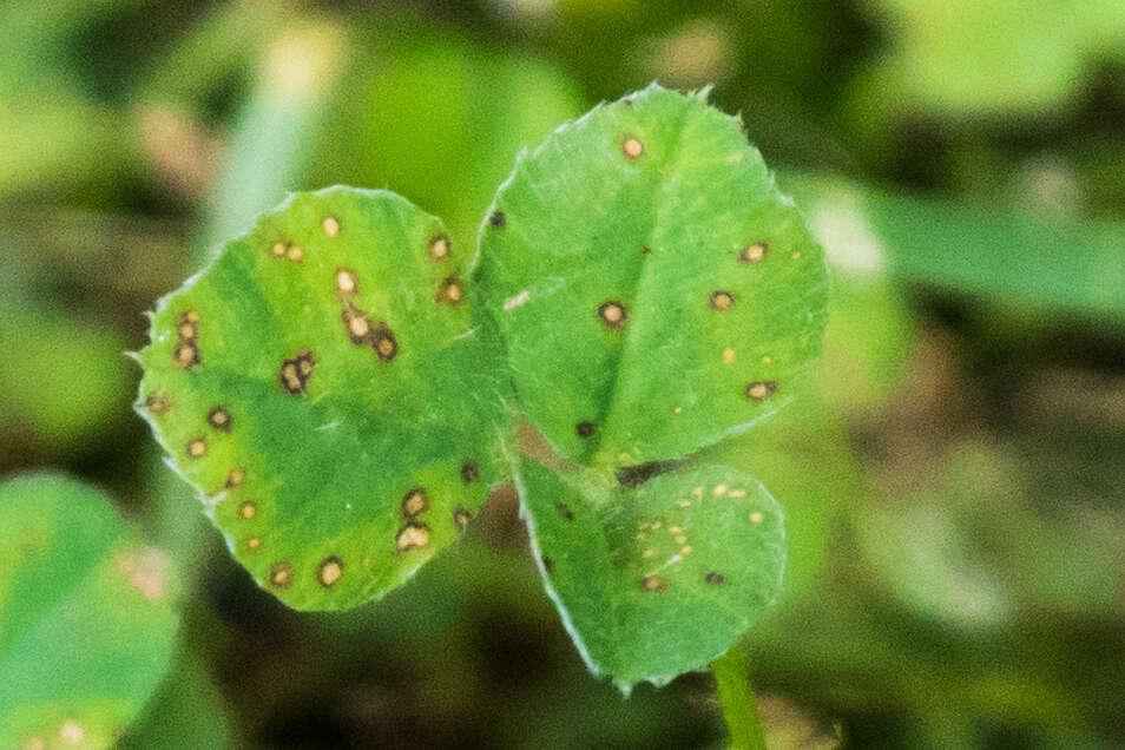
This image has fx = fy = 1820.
Can you tell how far the green leaflet at (329, 396) is from the camera (centimetres)? Just the number. 6.5
I'm curious how wide the green leaflet at (329, 396) is. (Unit: centimetres) Just the number. 1.5
